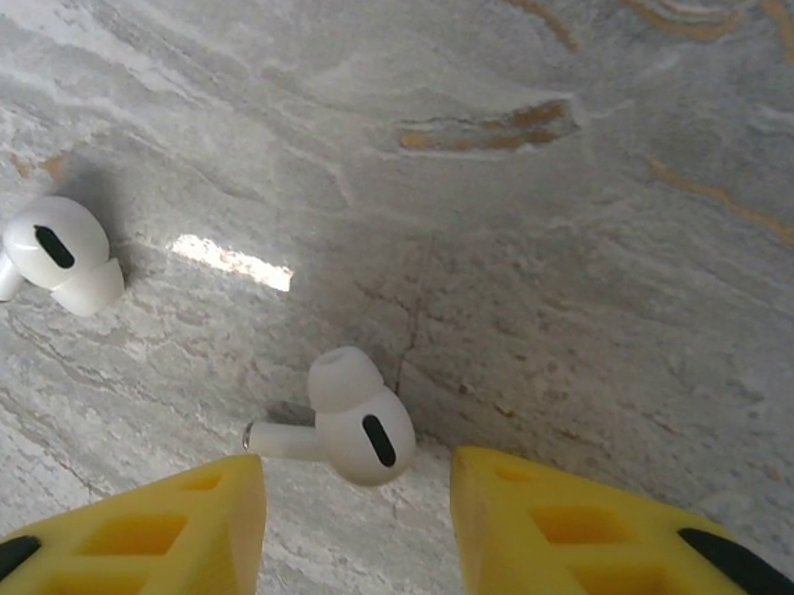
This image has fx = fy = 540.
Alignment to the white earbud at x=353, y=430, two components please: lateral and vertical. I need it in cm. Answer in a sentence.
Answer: Aligning the claw with the white earbud at x=353, y=430 in the gripper's frame takes 0.1 centimetres to the left and 1.0 centimetres up.
